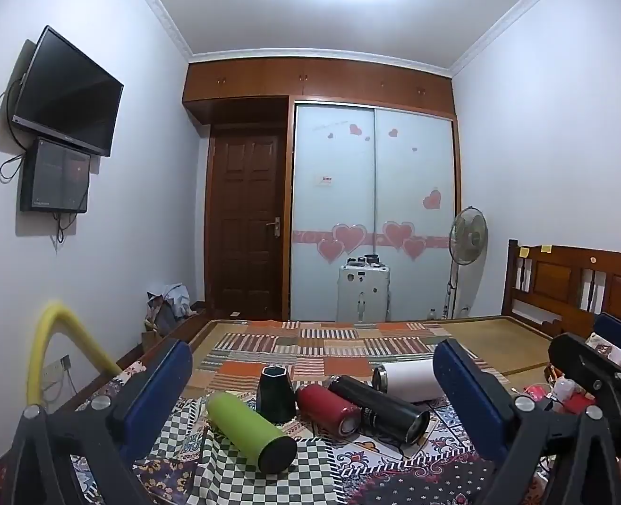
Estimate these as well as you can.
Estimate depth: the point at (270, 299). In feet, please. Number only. 9.7
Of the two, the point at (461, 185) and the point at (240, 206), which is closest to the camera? point at (461, 185)
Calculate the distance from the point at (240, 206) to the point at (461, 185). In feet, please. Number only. 7.1
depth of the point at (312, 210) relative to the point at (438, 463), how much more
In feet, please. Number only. 6.7
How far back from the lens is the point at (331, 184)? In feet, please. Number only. 7.7
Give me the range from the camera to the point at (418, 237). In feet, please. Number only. 7.7
